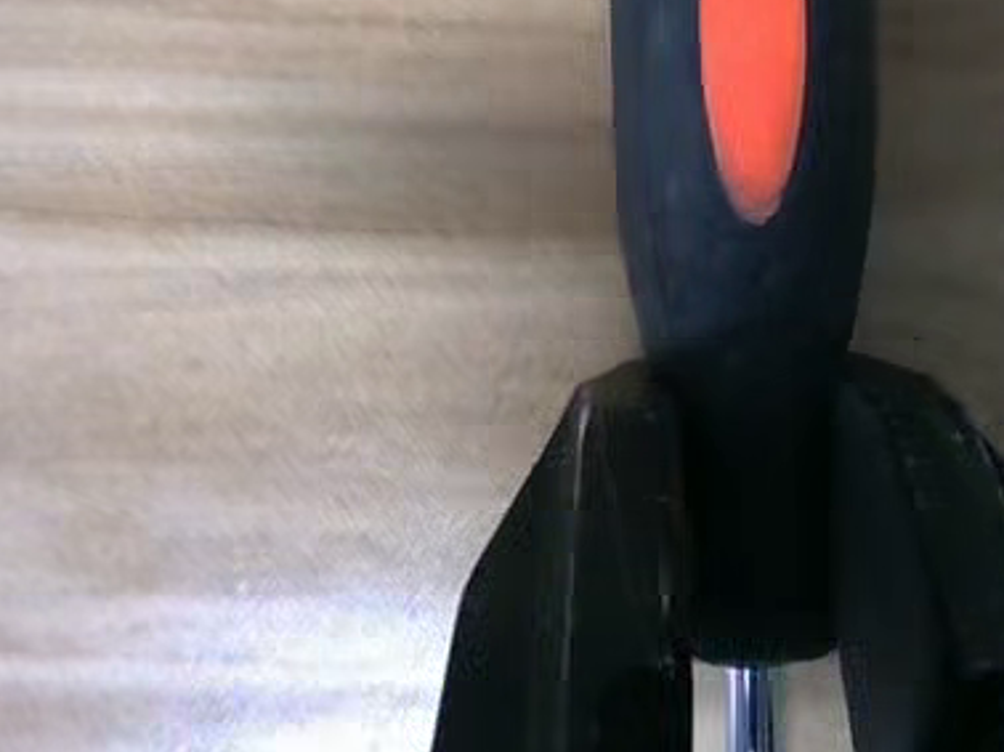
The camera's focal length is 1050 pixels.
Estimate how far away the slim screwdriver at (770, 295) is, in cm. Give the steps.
True size ≈ 2.0 cm
Opposite edges: (632, 299), (855, 293)
Size in the image = √((855 - 632)² + (299 - 293)²) = 223 px
Depth = focal length × true size / size in the image = 1050 × 2.0 / 223 = 9.4 cm
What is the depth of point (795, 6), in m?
0.09
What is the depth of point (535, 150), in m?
0.11
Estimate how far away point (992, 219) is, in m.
0.11
